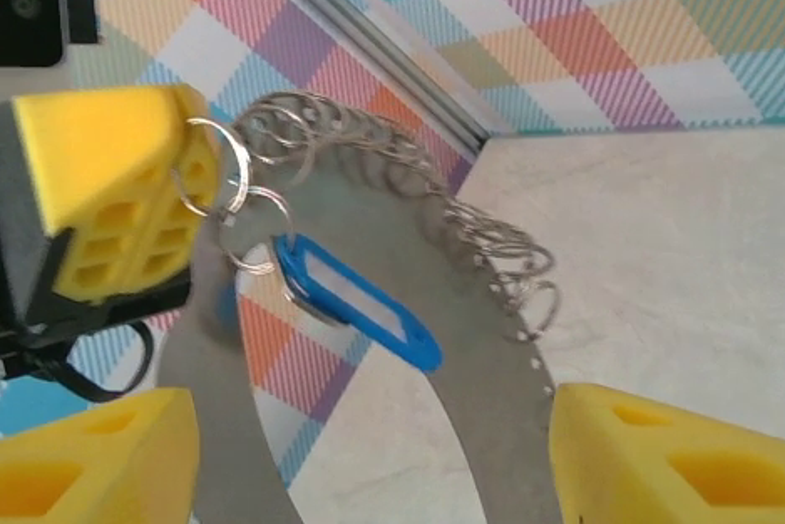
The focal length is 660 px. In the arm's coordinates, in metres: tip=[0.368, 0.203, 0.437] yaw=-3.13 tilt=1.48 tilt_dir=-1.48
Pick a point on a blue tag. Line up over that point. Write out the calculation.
Blue tag: at (325, 285)
Going straight down, the gripper lands: below the image
Gap right in the image ~ -0.038 m
Gap up in the image ~ 0.074 m
Image right, in the arm's axes = (cos(yaw), sin(yaw)) = (cos(-3.13), sin(-3.13)) = (-1.000, -0.012)
Image up, in the arm's axes = (-sin(yaw), cos(yaw)) = (0.012, -1.000)
Move = gap right * image right + gap up * image up = -0.038 * (-1.000, -0.012) + 0.074 * (0.012, -1.000) = (0.039, -0.074) m
Target = tip + move = (0.368, 0.203) + (0.039, -0.074) = (0.407, 0.129) m
Distance to move = sqrt(0.039**2 + (-0.074)**2) = 0.084 m
Lined up before the move (within 0.02 m)? 0.084 >= 0.02, so no
